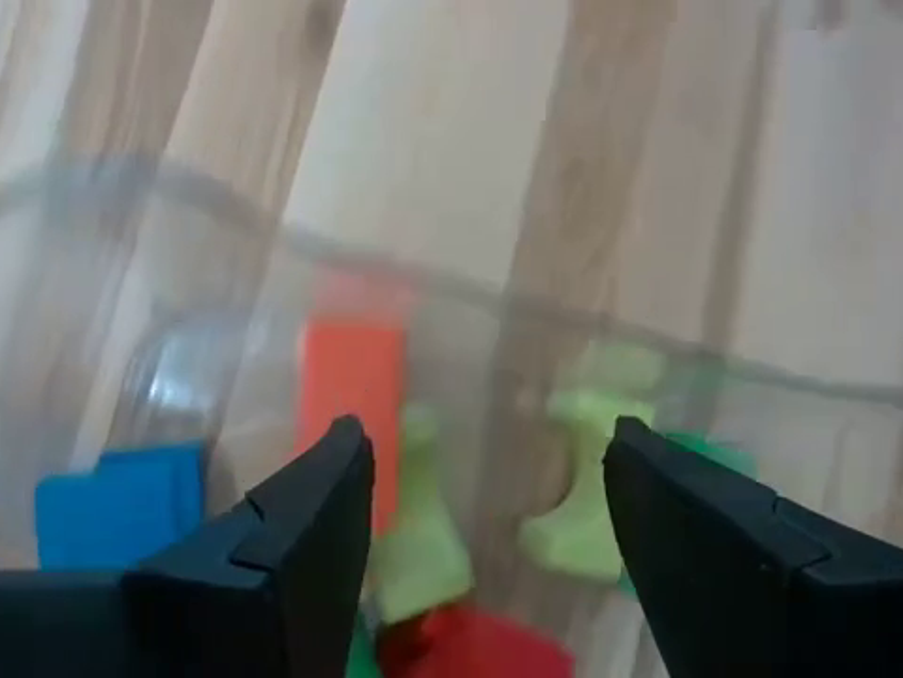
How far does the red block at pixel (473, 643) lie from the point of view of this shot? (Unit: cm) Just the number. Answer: 19.0
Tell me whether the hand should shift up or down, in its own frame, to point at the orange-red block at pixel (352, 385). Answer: down
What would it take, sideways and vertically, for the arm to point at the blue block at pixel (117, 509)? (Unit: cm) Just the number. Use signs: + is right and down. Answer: (-10.4, 5.2)
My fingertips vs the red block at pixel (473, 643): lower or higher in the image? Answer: higher
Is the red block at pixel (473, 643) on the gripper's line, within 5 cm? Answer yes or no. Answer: no
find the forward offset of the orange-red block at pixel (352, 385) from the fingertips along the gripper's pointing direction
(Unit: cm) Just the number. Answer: 8.2
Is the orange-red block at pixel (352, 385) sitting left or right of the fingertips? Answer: left
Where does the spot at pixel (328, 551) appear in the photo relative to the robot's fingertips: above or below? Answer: below
